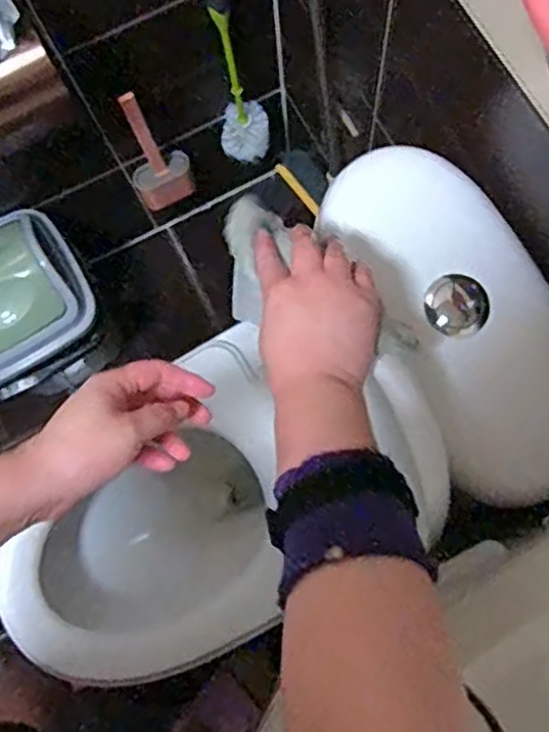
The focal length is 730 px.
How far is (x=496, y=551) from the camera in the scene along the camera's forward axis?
56.9cm

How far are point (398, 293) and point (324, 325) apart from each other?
0.552 feet

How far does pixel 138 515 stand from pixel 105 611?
12.1cm

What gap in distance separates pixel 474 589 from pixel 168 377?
259mm

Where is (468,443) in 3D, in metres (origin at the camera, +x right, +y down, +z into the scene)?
(0.160, 0.062, 0.602)

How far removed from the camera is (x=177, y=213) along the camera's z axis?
1415 mm

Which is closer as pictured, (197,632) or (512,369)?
(512,369)

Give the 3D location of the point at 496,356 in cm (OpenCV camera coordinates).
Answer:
(19.0, -1.0, 62.2)

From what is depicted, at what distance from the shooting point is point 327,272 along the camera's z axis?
0.501 metres

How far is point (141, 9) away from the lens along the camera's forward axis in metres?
0.847

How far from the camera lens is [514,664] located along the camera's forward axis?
1.641 ft

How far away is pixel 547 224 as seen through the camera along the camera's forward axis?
25.72 inches

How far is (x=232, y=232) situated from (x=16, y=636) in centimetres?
60.5

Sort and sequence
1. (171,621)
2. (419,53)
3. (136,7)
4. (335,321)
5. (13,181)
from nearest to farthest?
(335,321), (419,53), (136,7), (171,621), (13,181)

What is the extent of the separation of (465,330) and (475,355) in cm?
2.5

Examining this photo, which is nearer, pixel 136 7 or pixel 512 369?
pixel 512 369

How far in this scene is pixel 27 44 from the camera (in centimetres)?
71.7

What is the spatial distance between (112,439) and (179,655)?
1.835ft

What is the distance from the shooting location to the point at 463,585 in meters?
0.527

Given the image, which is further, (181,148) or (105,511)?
(181,148)

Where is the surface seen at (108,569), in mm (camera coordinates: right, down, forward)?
(-211, 258, 961)

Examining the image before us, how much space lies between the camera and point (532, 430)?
609 millimetres

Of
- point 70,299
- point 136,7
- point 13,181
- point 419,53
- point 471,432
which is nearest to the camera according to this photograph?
point 471,432
